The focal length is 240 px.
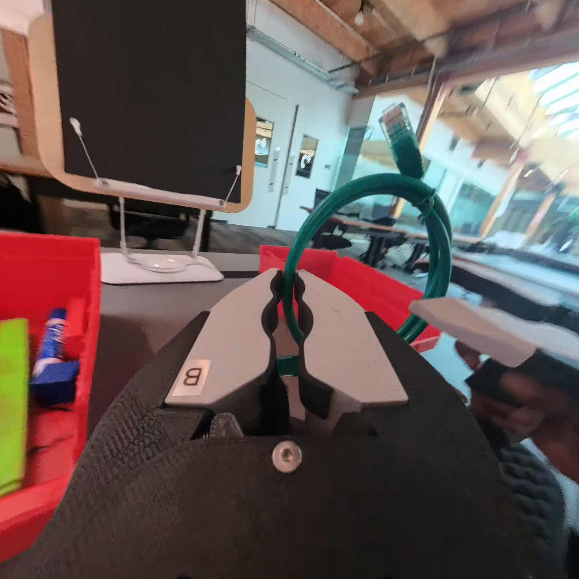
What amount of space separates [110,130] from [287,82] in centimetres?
530.3

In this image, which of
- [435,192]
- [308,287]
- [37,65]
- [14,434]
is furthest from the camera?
[37,65]

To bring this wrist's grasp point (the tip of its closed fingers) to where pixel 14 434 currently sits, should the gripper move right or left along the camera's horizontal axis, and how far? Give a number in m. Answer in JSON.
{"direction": "left", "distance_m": 0.187}

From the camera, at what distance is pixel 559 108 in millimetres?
4376

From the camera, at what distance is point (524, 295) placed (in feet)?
0.53

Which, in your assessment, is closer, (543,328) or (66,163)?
(543,328)

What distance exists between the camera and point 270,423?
0.24 m

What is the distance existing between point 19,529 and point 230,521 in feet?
0.50

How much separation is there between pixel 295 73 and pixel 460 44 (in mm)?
2549

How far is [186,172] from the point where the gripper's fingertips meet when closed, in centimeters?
42.4

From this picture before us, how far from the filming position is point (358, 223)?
2.48 metres

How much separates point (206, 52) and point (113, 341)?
525mm

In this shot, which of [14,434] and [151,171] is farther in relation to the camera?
[151,171]

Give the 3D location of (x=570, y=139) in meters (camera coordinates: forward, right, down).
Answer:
(4.486, 5.187, -2.776)

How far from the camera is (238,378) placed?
69 mm

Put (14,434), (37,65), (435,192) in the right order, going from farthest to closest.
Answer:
(37,65) > (14,434) > (435,192)

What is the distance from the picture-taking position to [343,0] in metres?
3.44

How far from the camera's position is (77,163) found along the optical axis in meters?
0.38

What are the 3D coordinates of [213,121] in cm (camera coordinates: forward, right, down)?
(46.9, -14.7, -32.5)

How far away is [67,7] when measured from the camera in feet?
1.13

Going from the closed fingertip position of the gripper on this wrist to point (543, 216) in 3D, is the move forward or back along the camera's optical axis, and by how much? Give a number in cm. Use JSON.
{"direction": "forward", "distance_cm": 477.0}

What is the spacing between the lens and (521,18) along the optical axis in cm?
301.9

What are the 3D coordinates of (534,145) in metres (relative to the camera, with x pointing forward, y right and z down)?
(4.883, 4.919, -2.895)

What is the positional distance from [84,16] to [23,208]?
1.74 meters

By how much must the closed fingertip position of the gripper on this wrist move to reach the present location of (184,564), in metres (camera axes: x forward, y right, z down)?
(-0.106, -0.015, 0.052)
